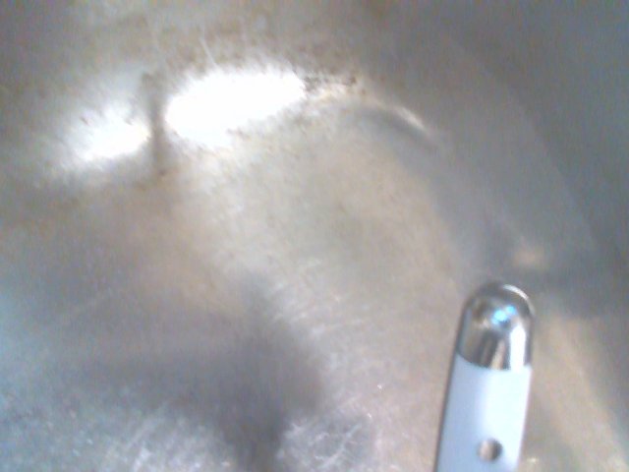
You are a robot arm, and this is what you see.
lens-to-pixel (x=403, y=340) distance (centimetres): 16.5
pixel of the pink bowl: Pink bowl not visible
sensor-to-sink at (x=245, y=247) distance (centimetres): 14.8
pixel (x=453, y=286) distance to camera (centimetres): 17.1
